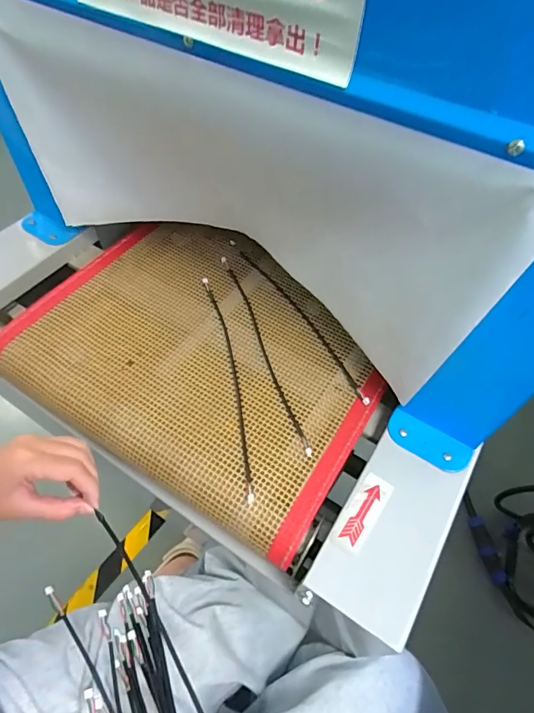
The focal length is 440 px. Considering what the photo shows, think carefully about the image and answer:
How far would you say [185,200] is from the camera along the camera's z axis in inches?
18.64

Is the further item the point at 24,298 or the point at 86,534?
the point at 86,534

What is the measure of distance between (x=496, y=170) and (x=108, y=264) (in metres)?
0.465

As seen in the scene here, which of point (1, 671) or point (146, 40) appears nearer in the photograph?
point (146, 40)

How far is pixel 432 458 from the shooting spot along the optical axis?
0.406 metres

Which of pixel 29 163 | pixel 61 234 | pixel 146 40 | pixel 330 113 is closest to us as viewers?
pixel 330 113

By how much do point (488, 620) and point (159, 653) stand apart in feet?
2.628

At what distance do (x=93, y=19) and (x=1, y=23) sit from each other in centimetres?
13.1

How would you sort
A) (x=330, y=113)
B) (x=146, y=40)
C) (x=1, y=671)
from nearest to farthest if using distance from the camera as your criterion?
(x=330, y=113), (x=146, y=40), (x=1, y=671)

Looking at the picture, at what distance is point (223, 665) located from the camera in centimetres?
42.3

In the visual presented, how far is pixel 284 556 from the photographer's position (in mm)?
373

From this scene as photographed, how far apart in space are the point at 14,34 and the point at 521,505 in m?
1.219

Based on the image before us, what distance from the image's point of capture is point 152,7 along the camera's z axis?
282 mm

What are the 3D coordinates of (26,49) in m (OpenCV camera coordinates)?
(-0.216, -0.275, 0.391)

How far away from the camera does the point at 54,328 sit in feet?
1.645

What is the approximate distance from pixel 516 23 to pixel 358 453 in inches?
14.84

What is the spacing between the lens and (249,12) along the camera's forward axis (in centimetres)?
24.5

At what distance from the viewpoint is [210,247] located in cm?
58.8

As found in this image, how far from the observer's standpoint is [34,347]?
48.6cm

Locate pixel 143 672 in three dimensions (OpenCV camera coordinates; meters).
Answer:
(-0.112, 0.286, 0.394)

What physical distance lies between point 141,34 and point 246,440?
13.18 inches

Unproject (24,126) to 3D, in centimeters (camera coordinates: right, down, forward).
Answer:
(-26.4, -25.1, 47.5)

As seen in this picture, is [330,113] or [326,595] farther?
[326,595]
